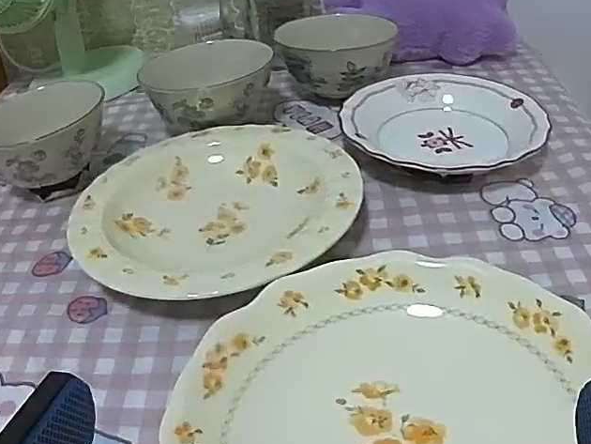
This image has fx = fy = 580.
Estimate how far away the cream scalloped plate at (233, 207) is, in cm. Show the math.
Physical size ~ 20.1 cm
Edge pixels: (67, 235), (362, 189)
Size in pixels = sqrt((362 - 67)**2 + (235 - 189)**2) = 299 px
Distance from the camera = focal length * physical size / size in pixels = 580 * 20.1 / 299 = 39.0 cm
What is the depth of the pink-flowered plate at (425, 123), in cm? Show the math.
Physical size ~ 17.3 cm
Edge pixels: (340, 124), (550, 124)
Size in pixels = 550 - 340 = 210 px
Distance from the camera = focal length * physical size / size in pixels = 580 * 17.3 / 210 = 47.8 cm
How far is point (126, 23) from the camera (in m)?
0.733
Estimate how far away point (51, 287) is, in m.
0.366
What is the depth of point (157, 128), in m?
0.557
